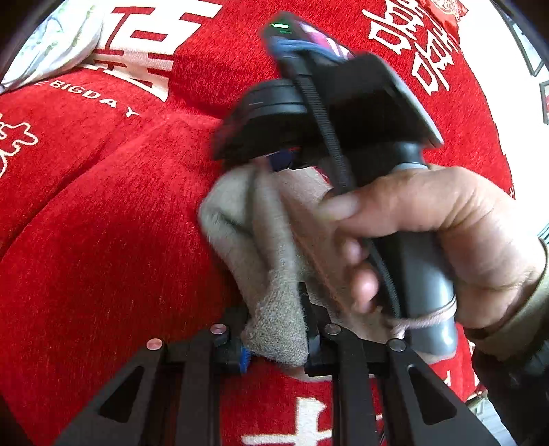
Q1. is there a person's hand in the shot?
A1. Yes, a hand is visible on the right.

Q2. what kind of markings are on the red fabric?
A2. white characters and line designs

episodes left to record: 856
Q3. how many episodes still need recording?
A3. 856 episodes

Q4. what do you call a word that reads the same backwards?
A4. It's called a palindrome.

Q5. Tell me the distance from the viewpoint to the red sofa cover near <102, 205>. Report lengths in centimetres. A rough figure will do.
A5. 11cm

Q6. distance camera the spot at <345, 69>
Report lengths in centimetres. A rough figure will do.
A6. 6cm

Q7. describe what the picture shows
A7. A gripper holds a piece of soft greyish fabric over a red cloth with white print, while a hand on the right grips a black handheld device.

